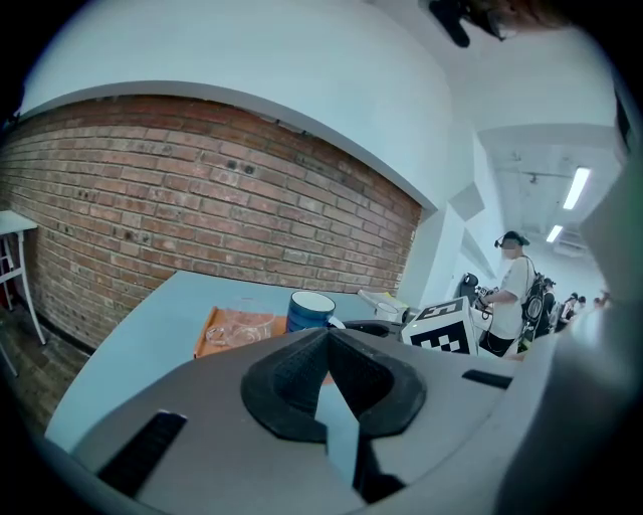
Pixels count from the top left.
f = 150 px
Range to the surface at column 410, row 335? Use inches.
5.0 in
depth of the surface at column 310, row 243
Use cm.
67.5 cm
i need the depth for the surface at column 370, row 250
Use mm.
828 mm
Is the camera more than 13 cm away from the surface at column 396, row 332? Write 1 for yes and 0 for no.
1
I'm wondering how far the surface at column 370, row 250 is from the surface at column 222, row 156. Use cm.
82.1 cm
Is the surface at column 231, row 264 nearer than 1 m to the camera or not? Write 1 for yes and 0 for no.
1
